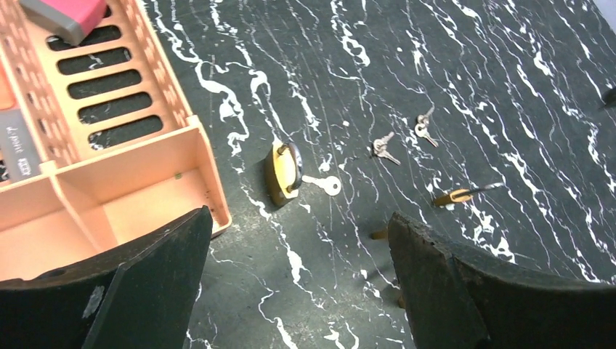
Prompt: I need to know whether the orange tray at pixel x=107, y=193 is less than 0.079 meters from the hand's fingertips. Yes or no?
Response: No.

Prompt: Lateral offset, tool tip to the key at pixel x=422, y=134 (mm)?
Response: 141 right

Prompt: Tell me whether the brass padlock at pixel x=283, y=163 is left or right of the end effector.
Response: left

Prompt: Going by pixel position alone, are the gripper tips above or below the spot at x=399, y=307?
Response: Above.

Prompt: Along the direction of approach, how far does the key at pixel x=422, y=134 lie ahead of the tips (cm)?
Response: 18.8

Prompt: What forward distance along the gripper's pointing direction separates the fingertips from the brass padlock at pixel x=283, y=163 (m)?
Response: 0.092

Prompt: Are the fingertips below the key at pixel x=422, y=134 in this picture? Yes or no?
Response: Yes.

